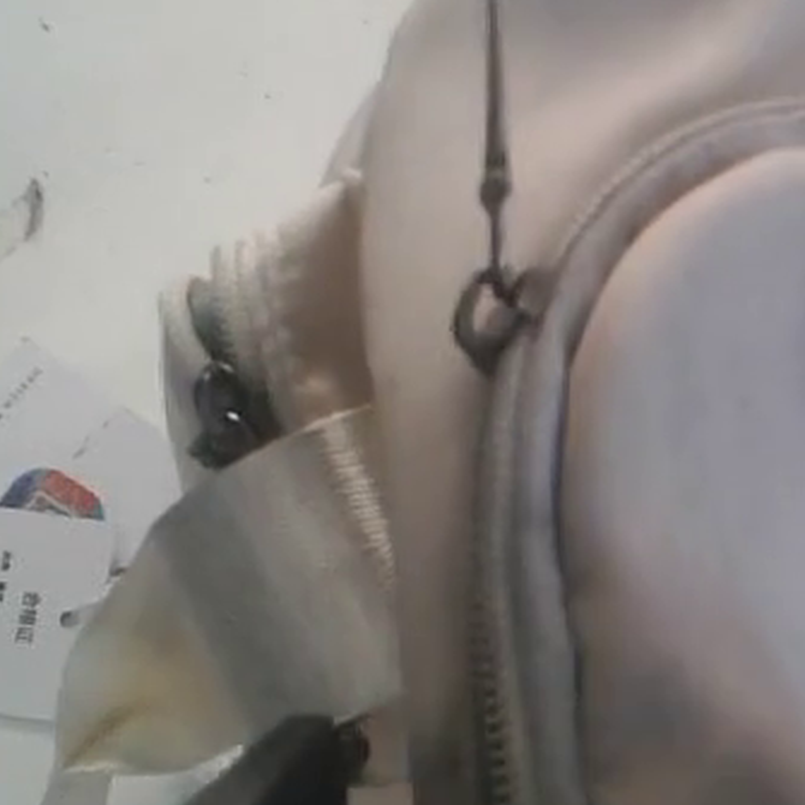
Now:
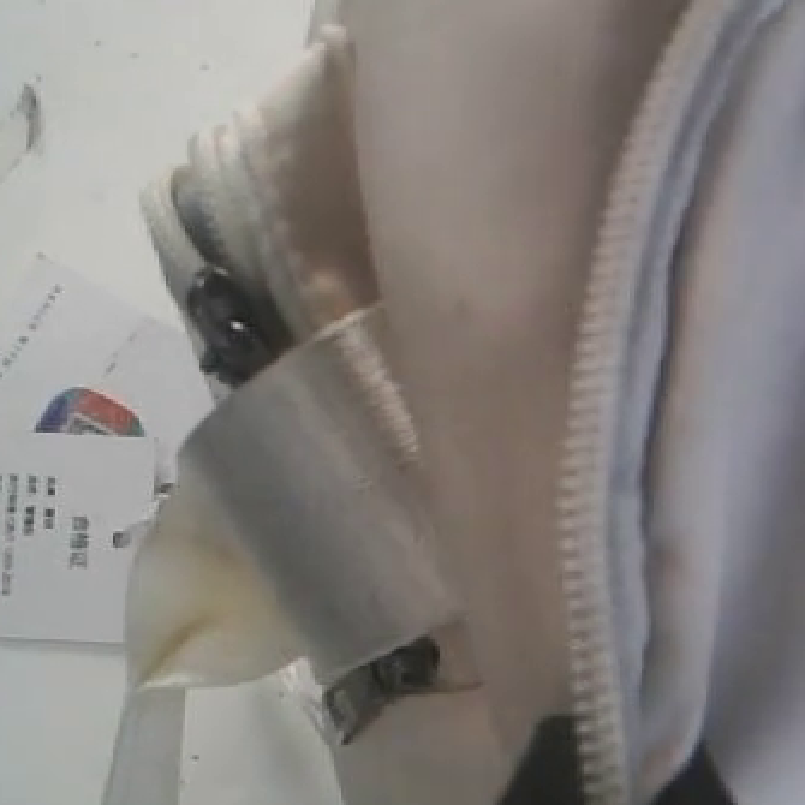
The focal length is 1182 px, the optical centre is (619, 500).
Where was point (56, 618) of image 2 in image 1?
out of view
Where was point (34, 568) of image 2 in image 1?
out of view
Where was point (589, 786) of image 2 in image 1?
on the gripper
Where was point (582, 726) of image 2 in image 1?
moved
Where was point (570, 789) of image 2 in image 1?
on the gripper
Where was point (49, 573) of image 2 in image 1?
out of view
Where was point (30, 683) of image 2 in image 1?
out of view
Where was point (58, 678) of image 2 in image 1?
out of view
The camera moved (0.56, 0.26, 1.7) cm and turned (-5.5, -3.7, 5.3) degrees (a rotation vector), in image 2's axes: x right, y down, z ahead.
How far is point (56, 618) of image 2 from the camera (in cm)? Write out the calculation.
In image 1: out of view, so can't triangulate
Depth by eye ≈ 27.8 cm
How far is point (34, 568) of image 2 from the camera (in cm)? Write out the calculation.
In image 1: out of view, so can't triangulate
Depth by eye ≈ 28.1 cm
